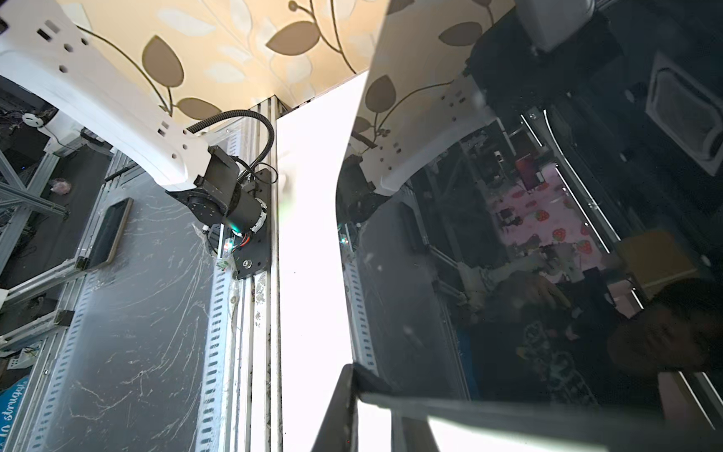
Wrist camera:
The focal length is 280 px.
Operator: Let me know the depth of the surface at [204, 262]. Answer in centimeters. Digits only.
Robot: 52.2
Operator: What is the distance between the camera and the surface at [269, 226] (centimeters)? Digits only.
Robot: 49.1
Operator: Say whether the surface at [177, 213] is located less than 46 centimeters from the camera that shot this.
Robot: no
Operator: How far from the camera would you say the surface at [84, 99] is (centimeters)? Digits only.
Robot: 26.5
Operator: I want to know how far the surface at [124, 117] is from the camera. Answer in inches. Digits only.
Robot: 11.5
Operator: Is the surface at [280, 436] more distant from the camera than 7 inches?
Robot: yes
